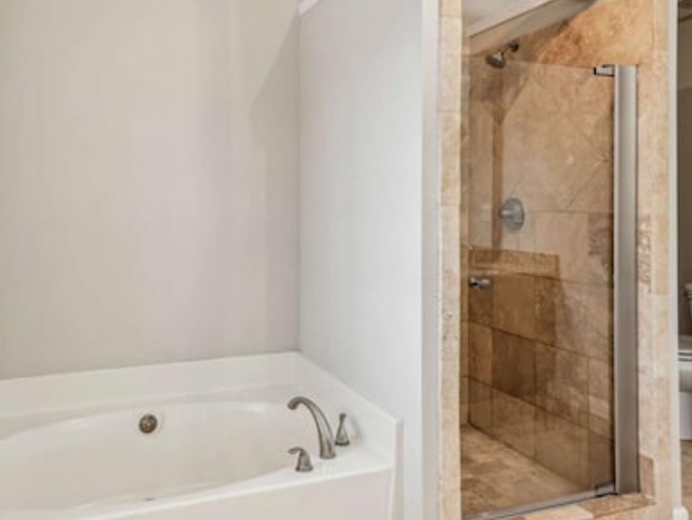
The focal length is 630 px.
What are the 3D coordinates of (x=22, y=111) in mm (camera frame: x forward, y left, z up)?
(2455, 1320, 605)

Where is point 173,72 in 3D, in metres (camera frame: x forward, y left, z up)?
(2.68, 0.76, 0.83)

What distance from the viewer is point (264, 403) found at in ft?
8.75

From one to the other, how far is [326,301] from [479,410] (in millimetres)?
760

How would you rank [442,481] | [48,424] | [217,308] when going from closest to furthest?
[442,481] < [48,424] < [217,308]

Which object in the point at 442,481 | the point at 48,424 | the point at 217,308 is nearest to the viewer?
the point at 442,481

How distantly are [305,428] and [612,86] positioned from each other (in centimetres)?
175

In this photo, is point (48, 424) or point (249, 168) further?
point (249, 168)

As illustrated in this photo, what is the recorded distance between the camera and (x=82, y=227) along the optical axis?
2.59 meters

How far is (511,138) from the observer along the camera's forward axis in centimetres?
233

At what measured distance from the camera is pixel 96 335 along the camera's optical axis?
2657mm

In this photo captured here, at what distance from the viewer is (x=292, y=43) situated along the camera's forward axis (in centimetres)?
288

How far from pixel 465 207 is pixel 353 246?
0.48 metres

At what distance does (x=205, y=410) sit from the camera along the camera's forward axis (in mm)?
2618

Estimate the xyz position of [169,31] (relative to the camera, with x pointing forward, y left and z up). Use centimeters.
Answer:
(266, 77, 100)

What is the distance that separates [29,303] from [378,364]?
145 centimetres

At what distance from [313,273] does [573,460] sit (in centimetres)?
125

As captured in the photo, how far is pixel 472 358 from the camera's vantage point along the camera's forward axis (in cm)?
223

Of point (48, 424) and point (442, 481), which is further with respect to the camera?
point (48, 424)

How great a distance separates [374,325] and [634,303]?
96 cm

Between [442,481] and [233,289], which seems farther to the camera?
[233,289]

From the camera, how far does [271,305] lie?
295cm

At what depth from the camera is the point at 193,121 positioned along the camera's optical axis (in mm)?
2733
